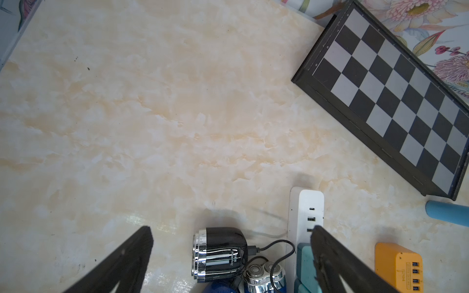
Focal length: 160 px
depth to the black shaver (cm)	19.7
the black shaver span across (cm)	6.7
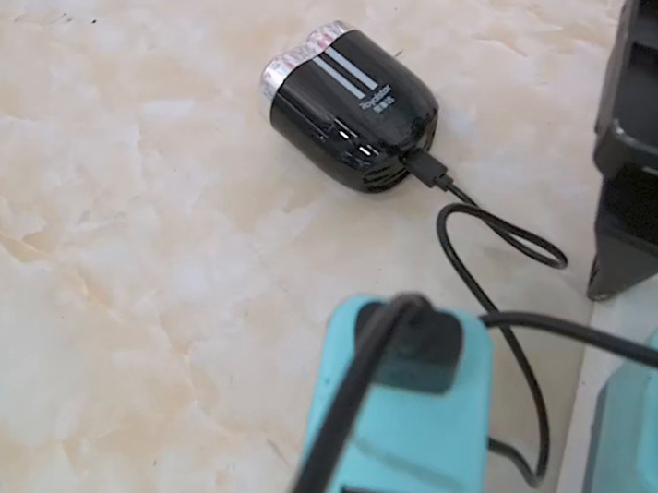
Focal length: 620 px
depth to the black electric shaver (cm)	24.1
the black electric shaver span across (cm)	6.4
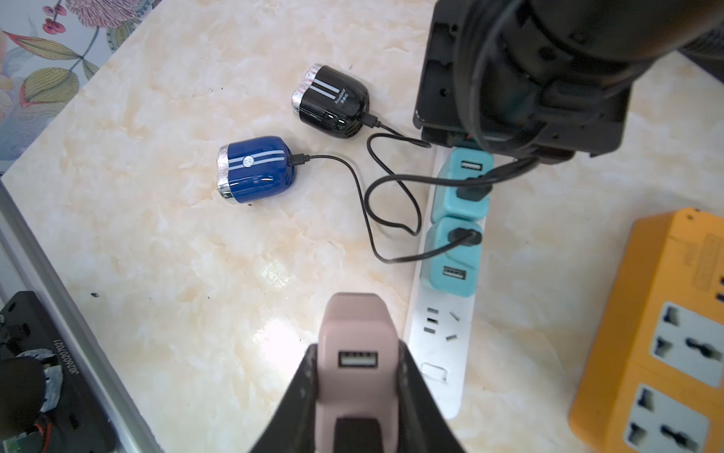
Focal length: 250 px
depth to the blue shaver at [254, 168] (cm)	22.8
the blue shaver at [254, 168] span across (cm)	6.6
